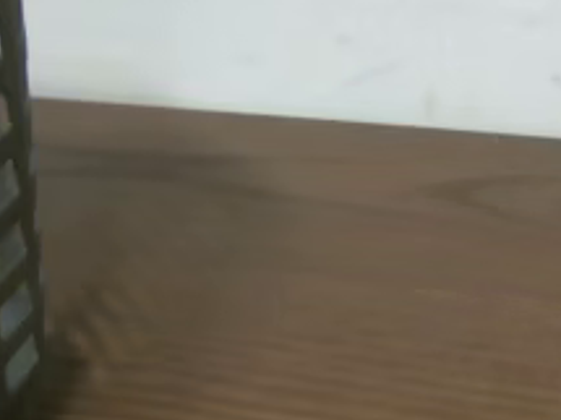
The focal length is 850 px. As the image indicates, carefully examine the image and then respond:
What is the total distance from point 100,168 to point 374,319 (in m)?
0.241

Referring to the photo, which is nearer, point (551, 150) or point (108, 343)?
point (108, 343)

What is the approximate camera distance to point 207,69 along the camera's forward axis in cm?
64.4

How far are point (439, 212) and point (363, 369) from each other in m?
0.154

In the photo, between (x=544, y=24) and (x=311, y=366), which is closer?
(x=311, y=366)

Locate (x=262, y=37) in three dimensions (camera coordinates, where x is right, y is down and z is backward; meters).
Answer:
(-0.010, -0.122, -0.621)

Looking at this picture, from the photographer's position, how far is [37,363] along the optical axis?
13.02 inches

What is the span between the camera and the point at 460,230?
48.3 cm

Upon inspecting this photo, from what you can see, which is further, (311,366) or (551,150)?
(551,150)

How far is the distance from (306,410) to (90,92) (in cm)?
39.6

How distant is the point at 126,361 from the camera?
1.299 feet

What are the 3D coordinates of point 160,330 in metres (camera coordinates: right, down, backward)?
(-0.055, 0.058, -0.415)

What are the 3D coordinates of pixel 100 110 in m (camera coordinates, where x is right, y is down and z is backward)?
(-0.129, -0.072, -0.661)

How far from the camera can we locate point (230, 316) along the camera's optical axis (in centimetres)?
42.2

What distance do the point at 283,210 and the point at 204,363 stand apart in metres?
0.147

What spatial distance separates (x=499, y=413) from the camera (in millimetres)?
348

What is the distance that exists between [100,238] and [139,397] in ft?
0.472

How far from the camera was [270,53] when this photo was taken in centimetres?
62.5

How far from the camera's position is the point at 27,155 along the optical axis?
29.8 centimetres

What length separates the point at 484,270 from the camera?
1.461 feet

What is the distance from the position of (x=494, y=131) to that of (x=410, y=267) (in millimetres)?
196
